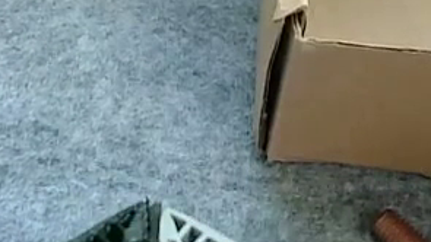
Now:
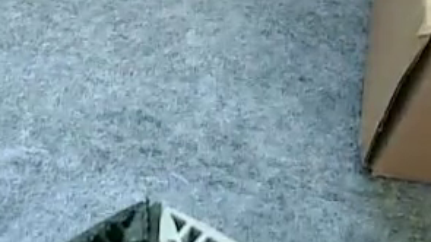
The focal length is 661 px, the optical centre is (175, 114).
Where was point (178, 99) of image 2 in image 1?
[74, 106]
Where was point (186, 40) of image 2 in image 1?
[79, 46]
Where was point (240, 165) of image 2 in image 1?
[139, 165]
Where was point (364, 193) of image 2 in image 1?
[262, 179]
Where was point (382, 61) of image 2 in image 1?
[262, 49]
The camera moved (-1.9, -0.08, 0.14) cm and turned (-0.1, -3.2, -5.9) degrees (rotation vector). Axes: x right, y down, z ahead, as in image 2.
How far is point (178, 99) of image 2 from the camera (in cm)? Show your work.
In image 1: (74, 106)
Lens distortion: small
Without the rotation = (74, 106) rotated by (0.1, 3.2, 5.9) degrees = (113, 97)
Shift in x = 113 - 178 = -65 px
Pixels from centre = 113 - 175 = -62 px
Depth = (focal length * move right - pixels from centre * move ahead) / shift = (661 * (-1.9) - (-62) * 0.14) / (-65) = (-1255.9 - (-8.68)) / (-65) = -1247.22 / (-65) = 19.2 cm
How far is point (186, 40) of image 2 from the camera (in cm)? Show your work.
In image 1: (79, 46)
Lens distortion: small
Without the rotation = (79, 46) rotated by (0.1, 3.2, 5.9) degrees = (124, 38)
Shift in x = 124 - 186 = -62 px
Pixels from centre = 124 - 175 = -51 px
Depth = (focal length * move right - pixels from centre * move ahead) / shift = (661 * (-1.9) - (-51) * 0.14) / (-62) = (-1255.9 - (-7.14)) / (-62) = -1248.76 / (-62) = 20.1 cm
